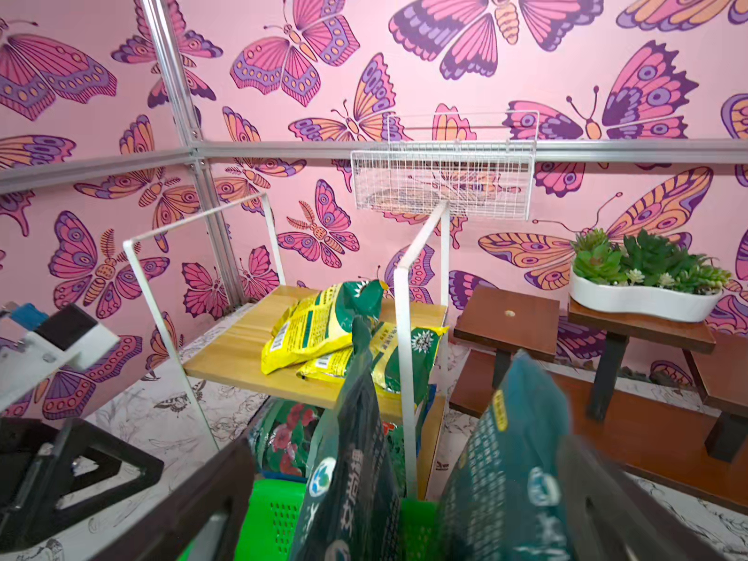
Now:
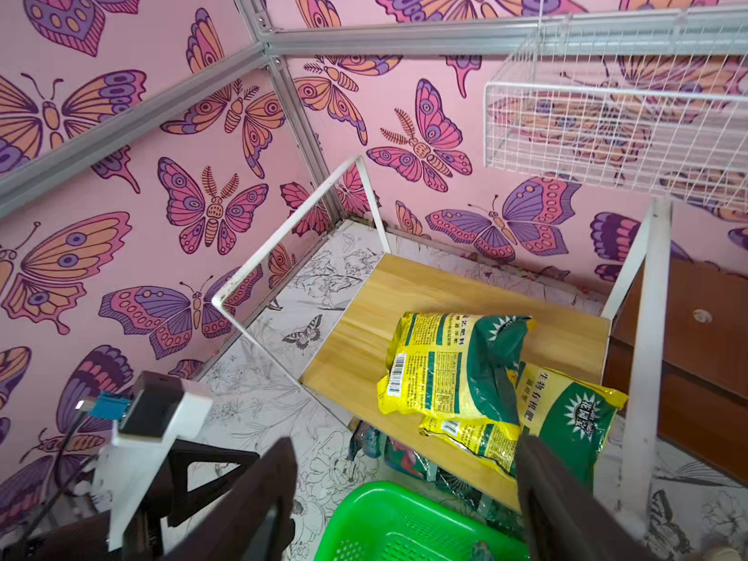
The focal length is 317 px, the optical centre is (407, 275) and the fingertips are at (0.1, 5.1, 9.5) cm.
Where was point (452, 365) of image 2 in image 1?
[326, 314]
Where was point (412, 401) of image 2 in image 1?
[292, 346]
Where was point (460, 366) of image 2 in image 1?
[331, 310]
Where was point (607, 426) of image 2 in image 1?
[436, 343]
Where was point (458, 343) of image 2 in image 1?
[331, 299]
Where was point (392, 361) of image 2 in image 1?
[277, 333]
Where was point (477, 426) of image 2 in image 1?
[344, 354]
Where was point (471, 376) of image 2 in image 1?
[338, 312]
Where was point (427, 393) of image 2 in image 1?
[304, 337]
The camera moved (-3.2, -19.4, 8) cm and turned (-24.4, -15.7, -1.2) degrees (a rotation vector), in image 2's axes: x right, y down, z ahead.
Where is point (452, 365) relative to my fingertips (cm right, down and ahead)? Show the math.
In image 1: (326, 314)
Lens distortion: small
With the camera's turn undone = (326, 314) rotated by (24.4, 15.7, 1.2) degrees = (415, 175)
Parallax in y = 175 - 365 = -190 px
Pixels from centre = 175 - 275 = -100 px
Depth = (focal length × move down - pixels from centre × move ahead) / parallax = (317 × (-19.4) - (-100) × 8) / (-190) = (-6149.8 - (-800)) / (-190) = -5349.8 / (-190) = 28.2 cm
Right of the camera ≈ 4.0 cm
Down from the camera ≈ 7.4 cm
Offset = (right, down, depth) - fingertips = (4.0, 7.4, 28.2) - (0.1, 5.1, 9.5) = (3.9, 2.3, 18.7) cm
Is that point where the fingertips would close? no
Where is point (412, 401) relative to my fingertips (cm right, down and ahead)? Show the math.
In image 1: (292, 346)
Lens distortion: small
With the camera's turn undone = (292, 346) rotated by (24.4, 15.7, 1.2) degrees = (385, 207)
Parallax in y = 207 - 401 = -194 px
Pixels from centre = 207 - 275 = -68 px
Depth = (focal length × move down - pixels from centre × move ahead) / parallax = (317 × (-19.4) - (-68) × 8) / (-194) = (-6149.8 - (-544)) / (-194) = -5605.8 / (-194) = 28.9 cm
Right of the camera ≈ 0.5 cm
Down from the camera ≈ 10.7 cm
Offset = (right, down, depth) - fingertips = (0.5, 10.7, 28.9) - (0.1, 5.1, 9.5) = (0.4, 5.6, 19.4) cm
Is that point where the fingertips would close? no
